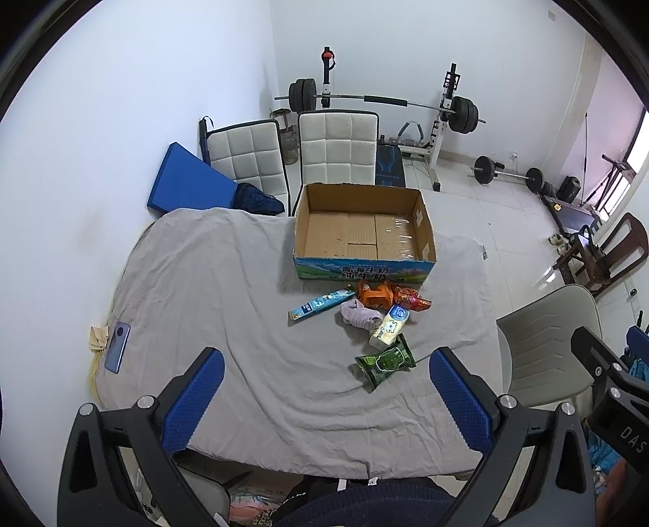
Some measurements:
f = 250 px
**Question:** How far does the phone near 118,340 sit from the red pack near 411,299?
**Answer:** 78.7 centimeters

**Question:** Depth-wise, the point at 171,254 or the green pack near 385,362: which comes first?
**Answer:** the green pack near 385,362

**Question:** what depth is the phone near 118,340 at
**Answer:** 50.8 centimeters

**Question:** Measure how far the lilac cloth near 359,316 and the blue tube pack near 318,305 are from each other.
**Answer:** 10.2 centimeters

**Question:** What's the z-distance of the grey cloth near 211,292 from the camera?
**Answer:** 61.0 centimeters

